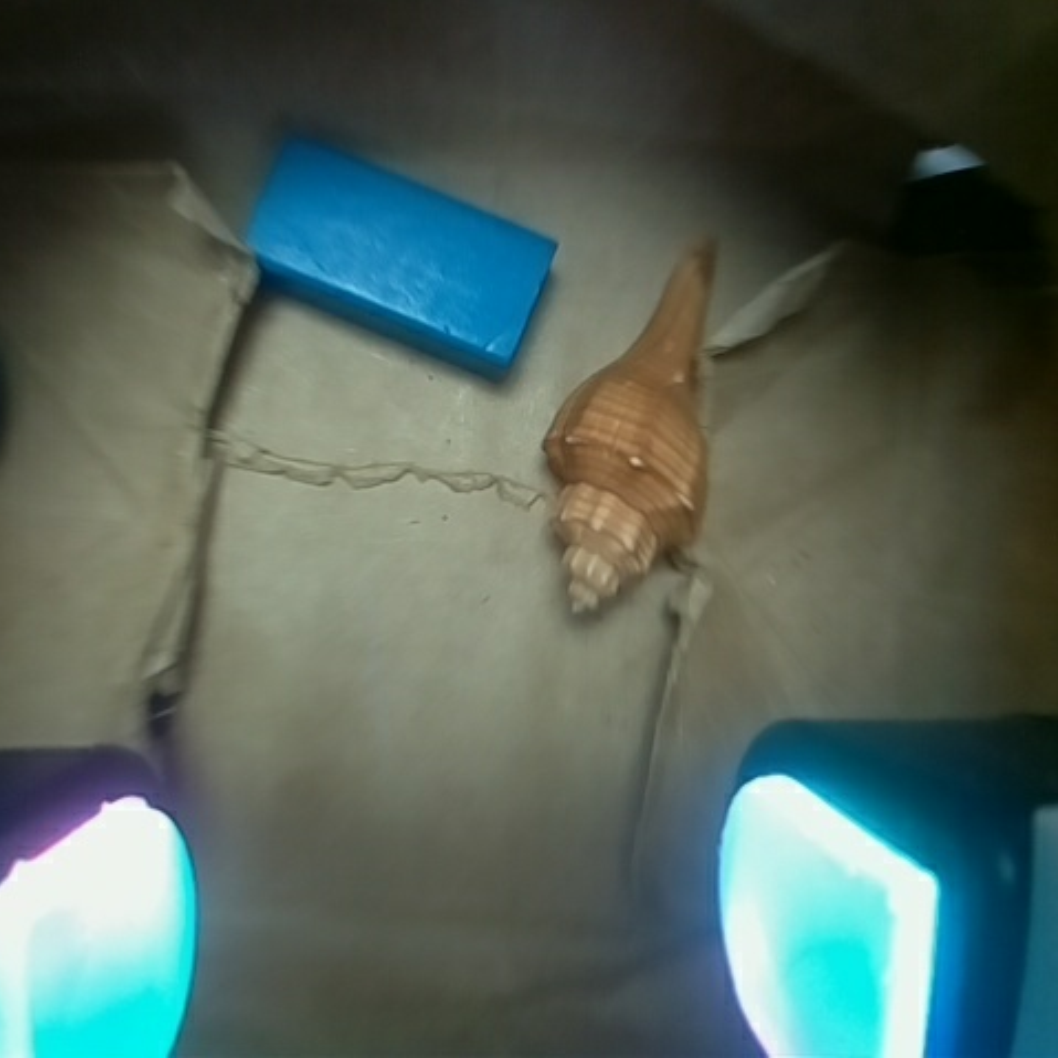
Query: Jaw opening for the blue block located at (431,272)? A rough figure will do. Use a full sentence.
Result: The blue block located at (431,272) measures 3 cm across.
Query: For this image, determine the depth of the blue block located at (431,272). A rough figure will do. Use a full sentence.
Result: From the lens, the blue block located at (431,272) is about 15 cm away.
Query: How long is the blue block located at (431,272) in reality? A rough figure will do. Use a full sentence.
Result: The estimated length of the blue block located at (431,272) is 6 cm.
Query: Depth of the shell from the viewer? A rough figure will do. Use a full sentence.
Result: Seen from the camera, the shell lies at a depth of 14 cm.
